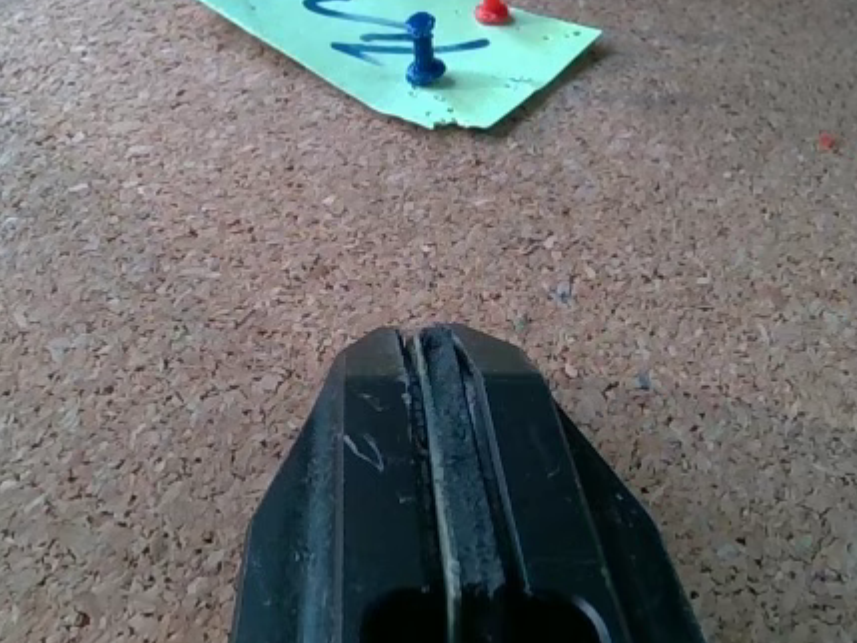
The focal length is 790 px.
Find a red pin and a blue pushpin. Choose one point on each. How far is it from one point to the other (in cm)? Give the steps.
Red pin: at (492, 10), depth ≈ 17.2 cm
Blue pushpin: at (424, 70), depth ≈ 15.5 cm
Offset across the image ≈ 2.4 cm
Depth offset = 17.2 - 15.5 = 1.7 cm
Total distance = √(offset across the image² + depth offset²) = √(2.4² + 1.7²) = 2.9 cm
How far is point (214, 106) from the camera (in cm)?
15.2
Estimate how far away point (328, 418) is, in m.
0.081
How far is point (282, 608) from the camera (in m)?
0.062
